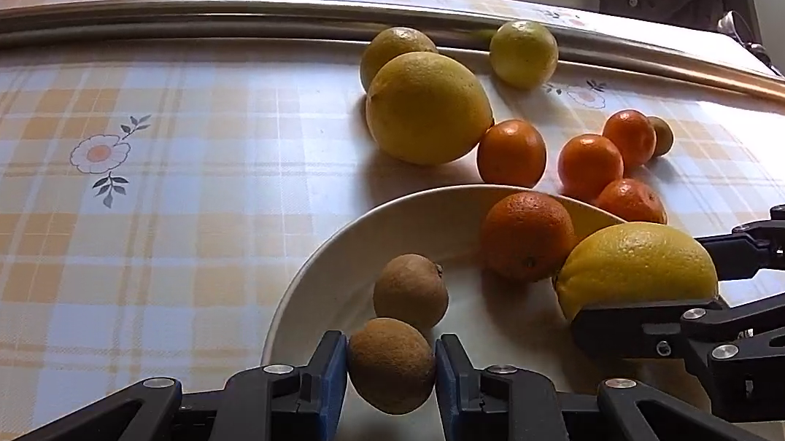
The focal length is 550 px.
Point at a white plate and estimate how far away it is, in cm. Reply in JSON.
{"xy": [325, 278], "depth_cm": 18.4}
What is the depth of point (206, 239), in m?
0.218
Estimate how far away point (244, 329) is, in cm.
19.1
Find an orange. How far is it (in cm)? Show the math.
Location: (530, 235)
Edge pixels: (492, 273), (560, 201)
Size in pixels = sqrt((560 - 492)^2 + (273 - 201)^2) = 99 px
Real size: about 4.0 cm
Distance = focal length * real size / size in pixels = 550 * 4.0 / 99 = 22.2 cm
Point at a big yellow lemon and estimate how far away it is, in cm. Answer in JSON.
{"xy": [637, 267], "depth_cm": 17.9}
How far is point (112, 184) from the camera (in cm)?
23.1
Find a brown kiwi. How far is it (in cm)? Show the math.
Location: (411, 290)
Edge pixels: (377, 278), (448, 303)
Size in pixels = sqrt((448 - 377)^2 + (303 - 278)^2) = 75 px
Real size: about 2.5 cm
Distance = focal length * real size / size in pixels = 550 * 2.5 / 75 = 18.3 cm
